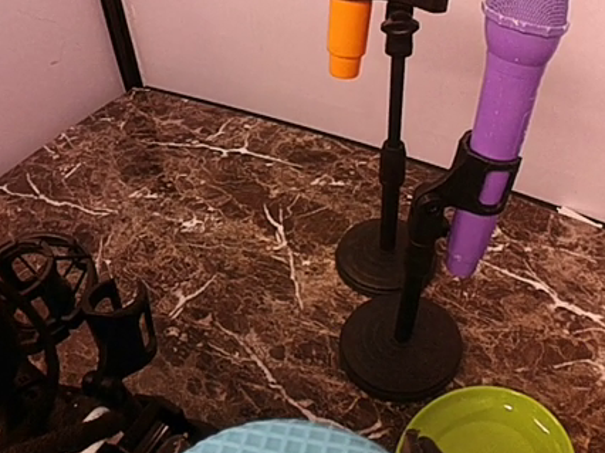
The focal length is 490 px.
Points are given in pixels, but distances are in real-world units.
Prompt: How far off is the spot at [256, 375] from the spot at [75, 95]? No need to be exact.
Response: Approximately 703 millimeters.

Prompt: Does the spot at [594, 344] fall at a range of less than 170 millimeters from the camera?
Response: No.

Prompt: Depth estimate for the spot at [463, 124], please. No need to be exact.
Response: Approximately 598 millimeters.

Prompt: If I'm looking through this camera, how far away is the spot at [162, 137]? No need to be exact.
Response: Approximately 752 millimeters.

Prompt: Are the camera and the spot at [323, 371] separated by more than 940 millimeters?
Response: No.

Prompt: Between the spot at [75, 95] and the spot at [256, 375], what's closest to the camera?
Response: The spot at [256, 375].

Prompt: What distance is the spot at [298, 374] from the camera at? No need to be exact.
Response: Approximately 429 millimeters.

